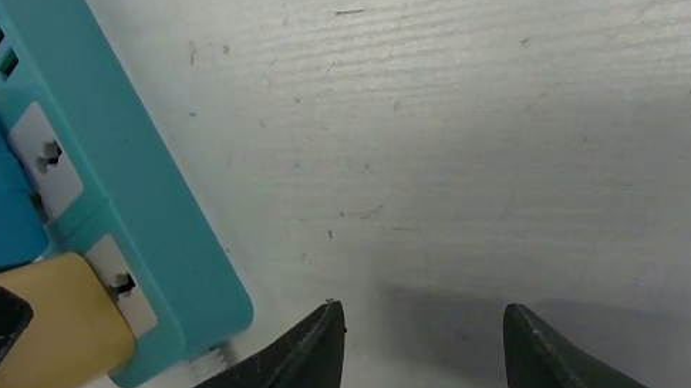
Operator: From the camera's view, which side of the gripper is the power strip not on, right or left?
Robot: right
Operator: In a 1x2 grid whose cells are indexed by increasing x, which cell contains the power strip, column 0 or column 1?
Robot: column 0
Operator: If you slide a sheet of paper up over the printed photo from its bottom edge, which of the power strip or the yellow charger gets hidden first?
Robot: the yellow charger
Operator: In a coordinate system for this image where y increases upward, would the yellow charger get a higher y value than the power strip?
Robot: no
